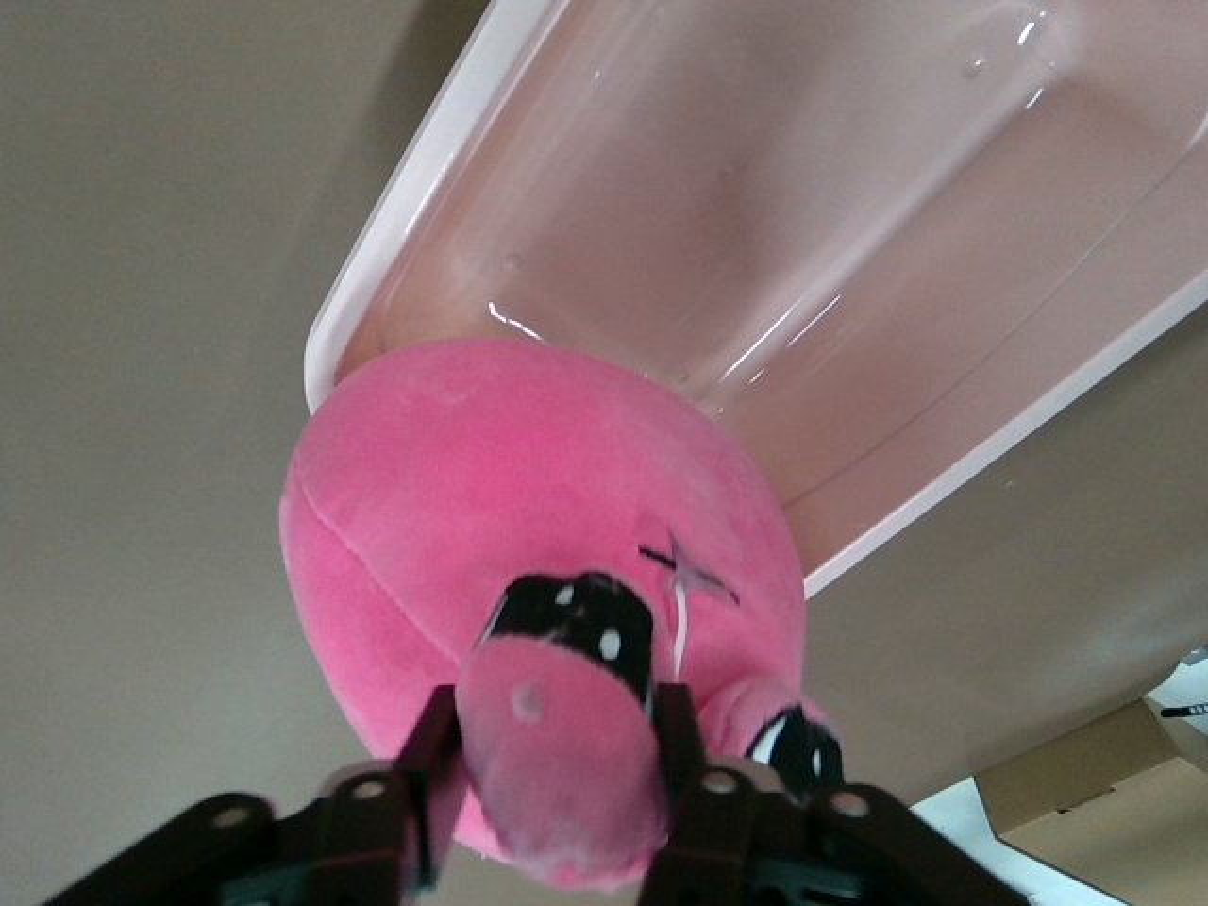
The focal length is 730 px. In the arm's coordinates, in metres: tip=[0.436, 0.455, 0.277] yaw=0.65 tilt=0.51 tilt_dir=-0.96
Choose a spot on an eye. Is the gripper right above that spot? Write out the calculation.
Eye: at (561, 748)
Going straight down, the gripper lands at: (592, 267)
Offset right in the image ~ 0.002 m
Offset up in the image ~ 0.025 m, ignoring height (the point only appears below the landing spot because of the viewpoint)
Image right, in the arm's axes = (cos(yaw), sin(yaw)) = (cos(0.65), sin(0.65)) = (0.796, 0.605)
Image up, in the arm's axes = (-sin(yaw), cos(yaw)) = (-0.605, 0.796)
Move = offset right * image right + offset up * image up = 0.002 * (0.796, 0.605) + 0.025 * (-0.605, 0.796) = (-0.014, 0.021) m
New position = tip + move = (0.436, 0.455) + (-0.014, 0.021) = (0.422, 0.476) m
Length of the move = sqrt((-0.014)**2 + 0.021**2) = 0.025 m
Lined up (within 0.02 m)? 0.025 >= 0.02, so no
